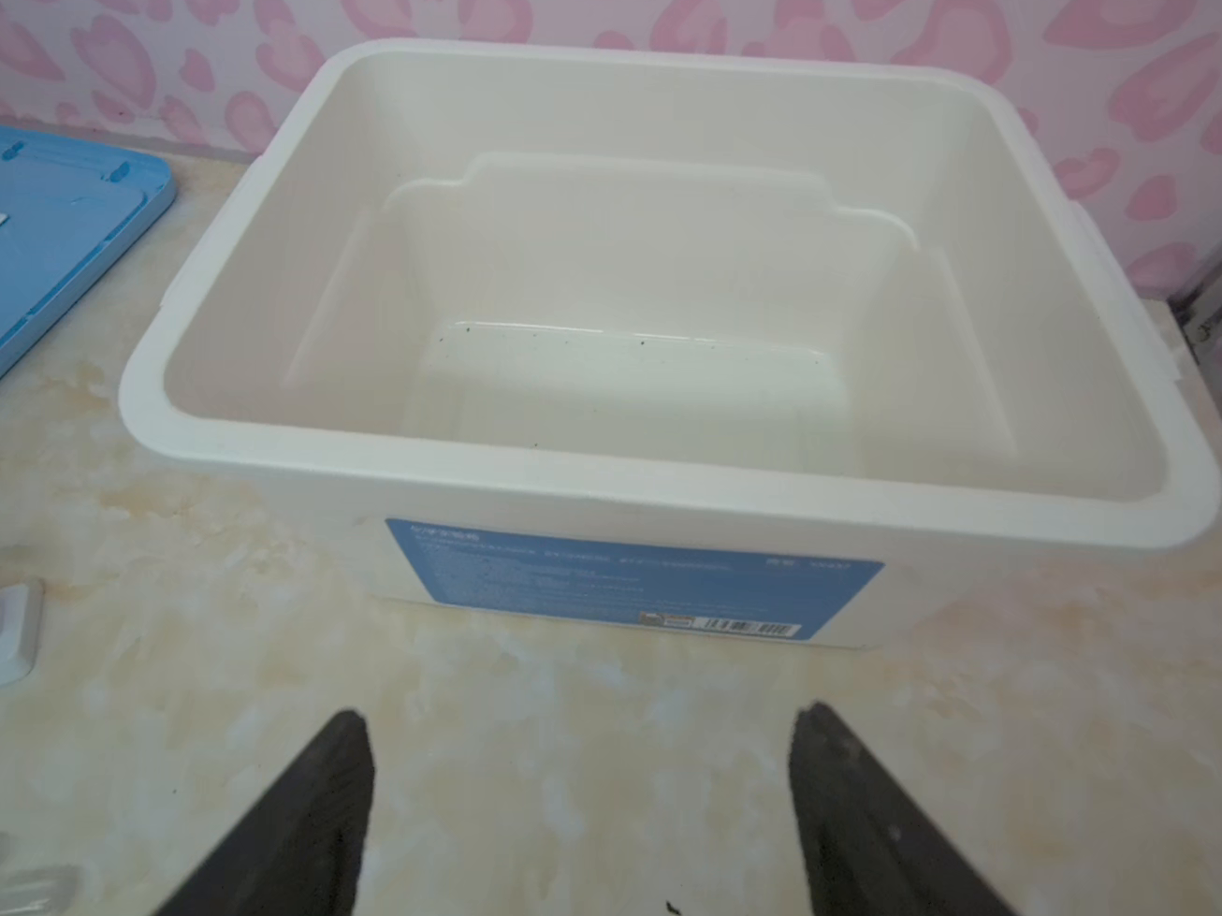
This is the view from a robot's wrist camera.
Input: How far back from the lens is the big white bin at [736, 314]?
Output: 41.5 centimeters.
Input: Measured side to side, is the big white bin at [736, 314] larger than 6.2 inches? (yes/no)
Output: Yes.
